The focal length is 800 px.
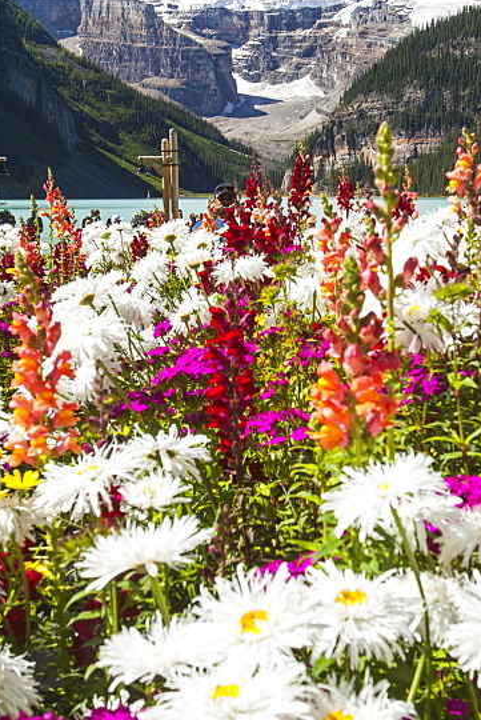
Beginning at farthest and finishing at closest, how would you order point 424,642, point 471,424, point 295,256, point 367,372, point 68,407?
1. point 295,256
2. point 471,424
3. point 68,407
4. point 367,372
5. point 424,642

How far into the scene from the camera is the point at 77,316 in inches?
177

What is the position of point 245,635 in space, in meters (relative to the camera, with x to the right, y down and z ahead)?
(0.01, 0.59, 1.70)

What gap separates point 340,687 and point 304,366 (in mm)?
3113

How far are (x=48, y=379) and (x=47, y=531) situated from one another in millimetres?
613

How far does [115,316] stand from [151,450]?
5.14ft

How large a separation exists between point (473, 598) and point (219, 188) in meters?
7.07

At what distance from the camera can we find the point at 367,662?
2088mm

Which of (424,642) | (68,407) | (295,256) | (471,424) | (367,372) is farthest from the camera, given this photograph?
(295,256)

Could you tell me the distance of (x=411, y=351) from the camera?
3.92m

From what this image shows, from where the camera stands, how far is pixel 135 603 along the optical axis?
2872 mm

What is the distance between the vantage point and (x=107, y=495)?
8.17ft

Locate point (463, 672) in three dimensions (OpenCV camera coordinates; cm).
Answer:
(66, 93, 233)

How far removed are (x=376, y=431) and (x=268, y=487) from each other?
1289 millimetres

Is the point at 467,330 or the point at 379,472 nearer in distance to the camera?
the point at 379,472

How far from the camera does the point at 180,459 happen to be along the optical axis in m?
2.94

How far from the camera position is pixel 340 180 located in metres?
7.64

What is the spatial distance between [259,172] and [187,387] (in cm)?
383

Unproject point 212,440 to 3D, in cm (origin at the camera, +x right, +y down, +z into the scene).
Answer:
(-15, 43, 430)

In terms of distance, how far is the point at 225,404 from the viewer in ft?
10.9

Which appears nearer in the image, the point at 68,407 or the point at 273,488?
the point at 68,407

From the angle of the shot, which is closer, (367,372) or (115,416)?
(367,372)

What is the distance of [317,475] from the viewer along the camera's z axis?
339cm
